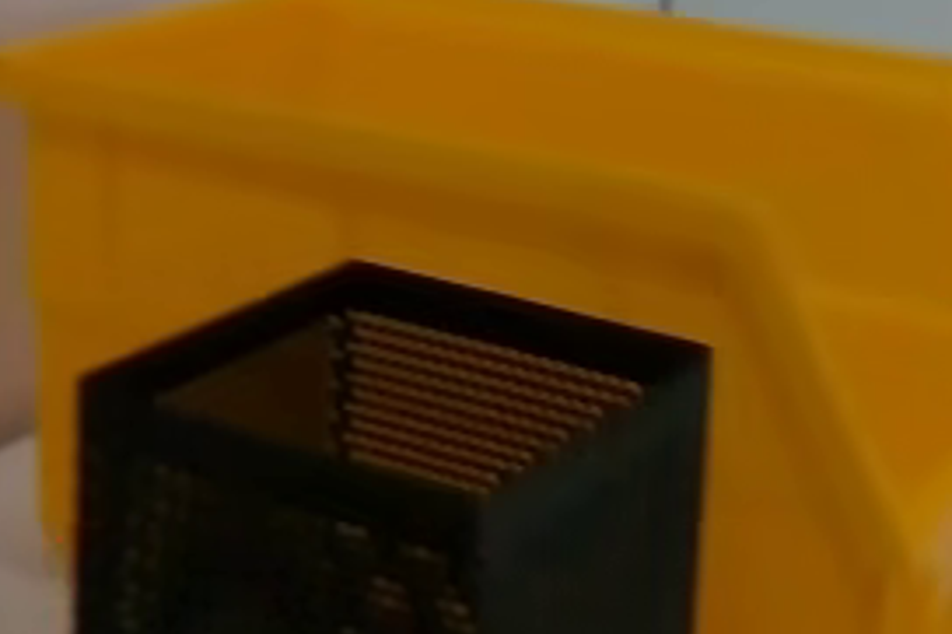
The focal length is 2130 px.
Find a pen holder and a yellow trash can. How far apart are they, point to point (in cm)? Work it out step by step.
Pen holder: pixel (386, 614), depth ~ 28.5 cm
Yellow trash can: pixel (561, 225), depth ~ 39.6 cm
Gap across the image ~ 5.0 cm
Depth gap = 39.6 - 28.5 = 11.1 cm
Distance = sqrt(gap across the image**2 + depth gap**2) = sqrt(5.0**2 + 11.1**2) = 12.2 cm
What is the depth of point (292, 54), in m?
0.552
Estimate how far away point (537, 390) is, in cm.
34.9
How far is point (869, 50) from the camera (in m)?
0.500
